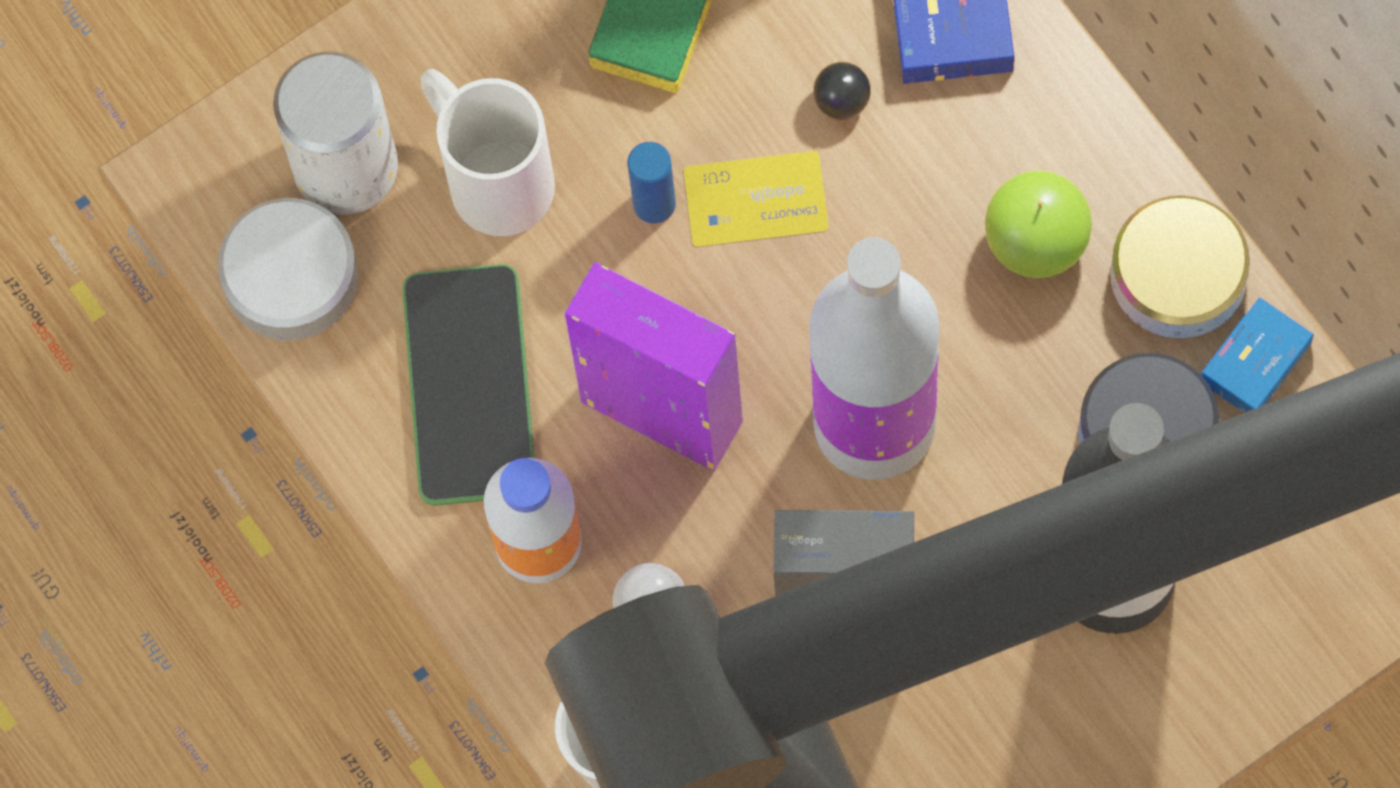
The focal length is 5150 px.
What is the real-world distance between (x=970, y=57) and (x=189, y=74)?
99.2 centimetres

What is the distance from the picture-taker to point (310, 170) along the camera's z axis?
317.3 cm

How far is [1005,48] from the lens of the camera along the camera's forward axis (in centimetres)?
323.7

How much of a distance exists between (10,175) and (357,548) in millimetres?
413

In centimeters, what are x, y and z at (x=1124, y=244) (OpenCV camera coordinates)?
(26.2, -9.2, 318.6)

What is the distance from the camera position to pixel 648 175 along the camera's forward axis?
10.385 ft

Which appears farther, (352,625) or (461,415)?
(352,625)

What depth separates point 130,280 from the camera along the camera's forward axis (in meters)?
3.996

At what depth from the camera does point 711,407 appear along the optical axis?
307.2cm

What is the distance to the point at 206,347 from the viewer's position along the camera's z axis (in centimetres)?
397.7

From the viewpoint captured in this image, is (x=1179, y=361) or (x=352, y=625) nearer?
(x=1179, y=361)

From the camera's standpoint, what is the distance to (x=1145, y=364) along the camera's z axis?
316.2 centimetres

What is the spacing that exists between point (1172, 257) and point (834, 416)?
252 mm

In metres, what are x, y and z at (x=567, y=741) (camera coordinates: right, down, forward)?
(-0.079, 0.207, 3.075)

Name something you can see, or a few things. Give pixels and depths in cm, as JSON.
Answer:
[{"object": "ball", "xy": [842, 90], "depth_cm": 322.3}, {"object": "phone", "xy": [466, 379], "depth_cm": 320.3}]

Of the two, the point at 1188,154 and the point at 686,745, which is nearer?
the point at 686,745

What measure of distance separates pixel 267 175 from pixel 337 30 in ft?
0.349

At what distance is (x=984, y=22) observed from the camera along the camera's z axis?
10.638 feet
